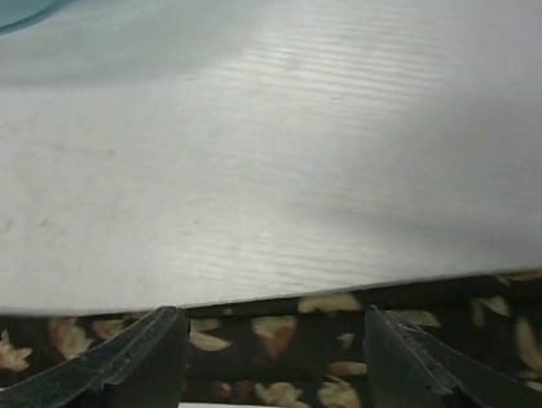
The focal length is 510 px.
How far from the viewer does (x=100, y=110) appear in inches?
10.16

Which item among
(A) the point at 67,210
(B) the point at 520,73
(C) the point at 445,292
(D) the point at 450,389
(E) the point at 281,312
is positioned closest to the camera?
(D) the point at 450,389

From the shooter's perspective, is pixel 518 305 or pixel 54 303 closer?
pixel 518 305

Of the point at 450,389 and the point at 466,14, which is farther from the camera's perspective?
the point at 466,14

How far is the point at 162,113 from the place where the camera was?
250 millimetres

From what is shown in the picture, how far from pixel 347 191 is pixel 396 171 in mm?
23

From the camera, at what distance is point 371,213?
0.756ft

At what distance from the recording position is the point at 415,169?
0.729 ft

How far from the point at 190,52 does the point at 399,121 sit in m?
0.10

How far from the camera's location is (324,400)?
24.7cm

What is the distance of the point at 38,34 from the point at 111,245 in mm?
113

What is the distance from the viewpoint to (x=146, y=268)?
0.27 meters

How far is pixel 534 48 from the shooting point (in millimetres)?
202

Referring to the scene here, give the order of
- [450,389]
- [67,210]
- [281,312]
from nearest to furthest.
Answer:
1. [450,389]
2. [281,312]
3. [67,210]

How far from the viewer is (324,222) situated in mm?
237

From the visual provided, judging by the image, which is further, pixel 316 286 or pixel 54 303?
pixel 54 303

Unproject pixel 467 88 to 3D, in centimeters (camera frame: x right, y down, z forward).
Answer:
(8.1, -4.7, 21.1)

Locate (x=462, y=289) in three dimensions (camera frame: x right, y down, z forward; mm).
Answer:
(85, 38, 223)

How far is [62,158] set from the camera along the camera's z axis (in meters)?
0.27

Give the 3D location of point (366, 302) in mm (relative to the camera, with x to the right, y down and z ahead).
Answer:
(45, 46, 236)

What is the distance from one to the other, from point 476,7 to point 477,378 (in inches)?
6.66

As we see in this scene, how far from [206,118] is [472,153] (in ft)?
0.40

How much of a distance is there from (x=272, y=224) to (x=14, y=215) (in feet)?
0.49
